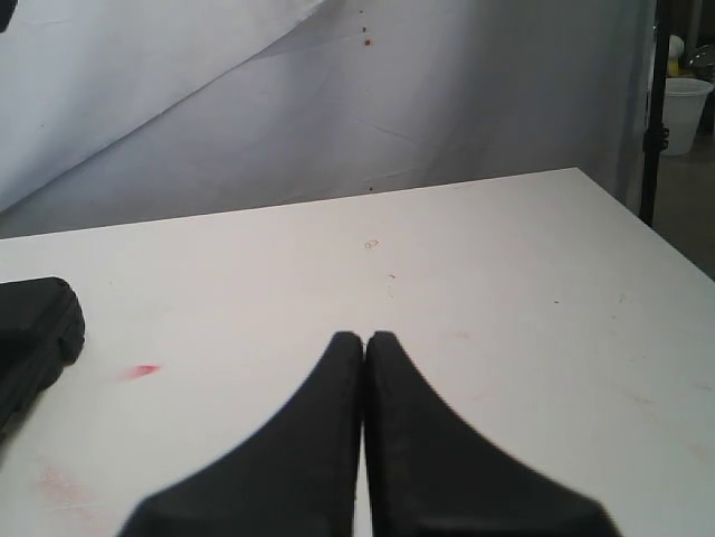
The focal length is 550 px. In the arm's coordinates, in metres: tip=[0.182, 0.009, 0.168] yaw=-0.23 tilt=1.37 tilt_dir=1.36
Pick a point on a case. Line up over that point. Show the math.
Case: at (34, 324)
Spot straight below the gripper: below the image
Offset right in the image: about -0.259 m
Offset up in the image: about 0.243 m
Image right, in the arm's axes = (cos(yaw), sin(yaw)) = (cos(-0.23), sin(-0.23)) = (0.974, -0.228)
Image up, in the arm's axes = (-sin(yaw), cos(yaw)) = (0.228, 0.974)
Move = offset right * image right + offset up * image up = -0.259 * (0.974, -0.228) + 0.243 * (0.228, 0.974) = (-0.197, 0.296) m
New position = tip + move = (0.182, 0.009) + (-0.197, 0.296) = (-0.015, 0.305) m
Distance to move = sqrt((-0.197)^2 + 0.296^2) = 0.356 m
Lined up to begin with (within 0.02 m)? 0.356 >= 0.02, so no
